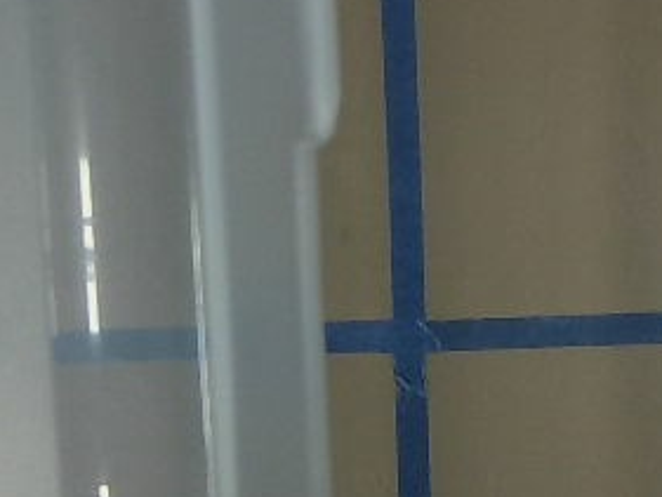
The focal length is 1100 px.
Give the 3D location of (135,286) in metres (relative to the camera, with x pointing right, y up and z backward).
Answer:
(-0.058, -0.011, -0.341)

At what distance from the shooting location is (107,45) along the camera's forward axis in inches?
12.99

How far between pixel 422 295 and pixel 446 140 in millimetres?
48

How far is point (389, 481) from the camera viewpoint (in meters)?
0.344

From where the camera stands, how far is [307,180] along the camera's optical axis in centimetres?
33.1

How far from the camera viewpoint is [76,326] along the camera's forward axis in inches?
13.57

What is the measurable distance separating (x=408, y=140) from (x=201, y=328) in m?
0.085

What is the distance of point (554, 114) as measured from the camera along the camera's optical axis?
32.1cm

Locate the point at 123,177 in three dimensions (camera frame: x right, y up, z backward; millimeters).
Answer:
(-61, 21, -336)

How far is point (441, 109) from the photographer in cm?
32.4

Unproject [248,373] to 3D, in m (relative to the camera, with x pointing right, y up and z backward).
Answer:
(-0.025, -0.038, -0.342)

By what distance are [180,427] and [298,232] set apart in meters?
0.071

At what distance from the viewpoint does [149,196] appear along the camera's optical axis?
33.6 cm

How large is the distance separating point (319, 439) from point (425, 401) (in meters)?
0.035

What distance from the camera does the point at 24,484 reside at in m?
0.354

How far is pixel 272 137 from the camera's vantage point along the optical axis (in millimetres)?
330

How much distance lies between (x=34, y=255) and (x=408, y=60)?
126mm

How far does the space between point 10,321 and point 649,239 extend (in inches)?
7.66
